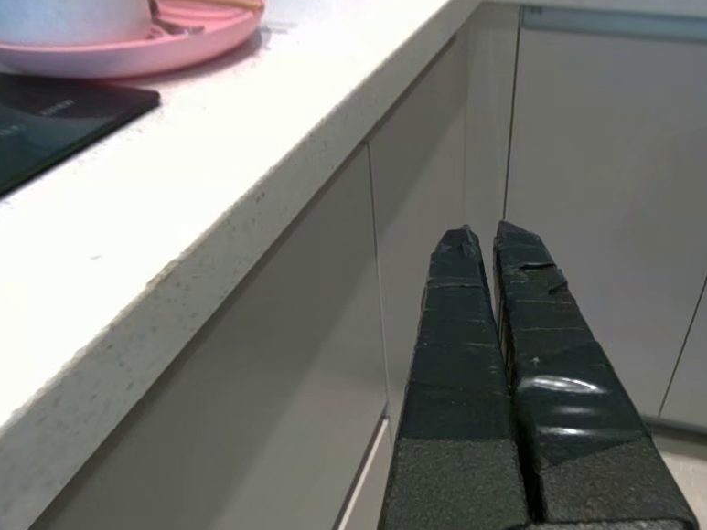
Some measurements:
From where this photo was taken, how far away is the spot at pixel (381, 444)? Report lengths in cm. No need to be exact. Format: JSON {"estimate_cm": 66}
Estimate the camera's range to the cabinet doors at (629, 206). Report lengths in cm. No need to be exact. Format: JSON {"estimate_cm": 81}
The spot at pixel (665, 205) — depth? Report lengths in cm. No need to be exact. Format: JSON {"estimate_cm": 79}
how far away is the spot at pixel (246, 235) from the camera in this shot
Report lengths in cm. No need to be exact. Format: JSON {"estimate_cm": 29}
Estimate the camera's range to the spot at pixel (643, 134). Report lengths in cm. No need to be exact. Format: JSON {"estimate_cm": 74}
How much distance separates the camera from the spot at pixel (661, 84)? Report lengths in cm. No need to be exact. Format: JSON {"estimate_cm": 70}
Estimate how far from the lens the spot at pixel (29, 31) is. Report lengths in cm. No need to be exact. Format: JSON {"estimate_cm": 38}
